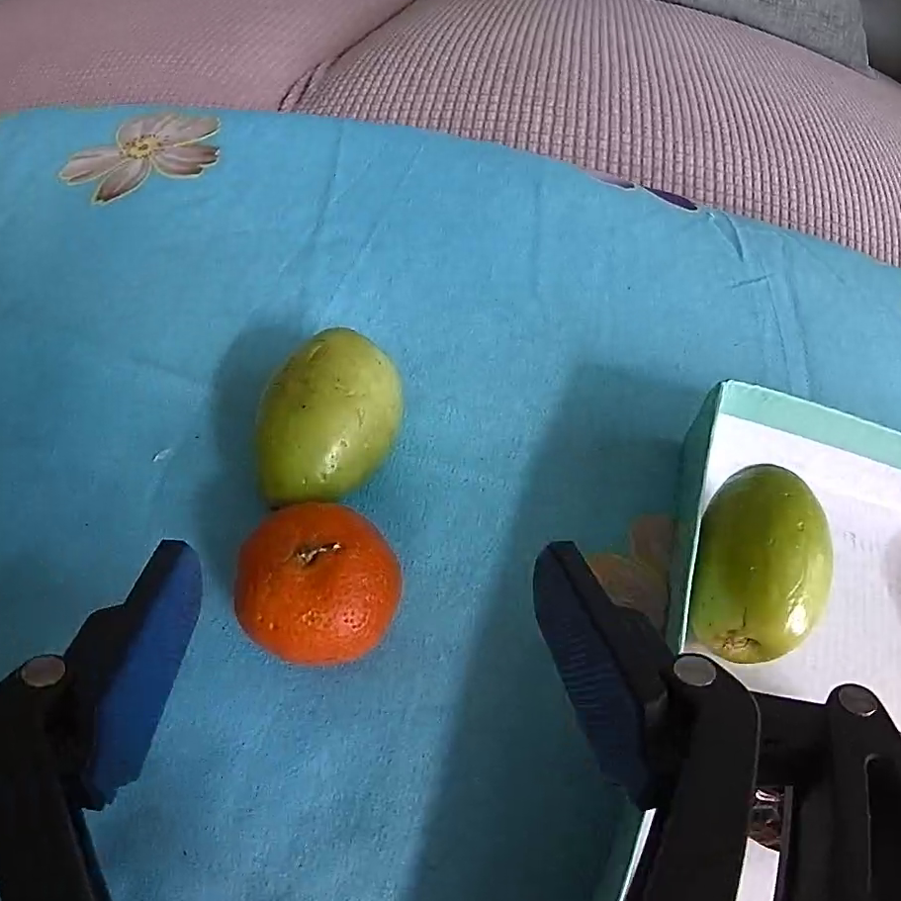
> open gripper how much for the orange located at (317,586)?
approx. 3.6 cm
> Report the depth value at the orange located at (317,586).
approx. 12.2 cm
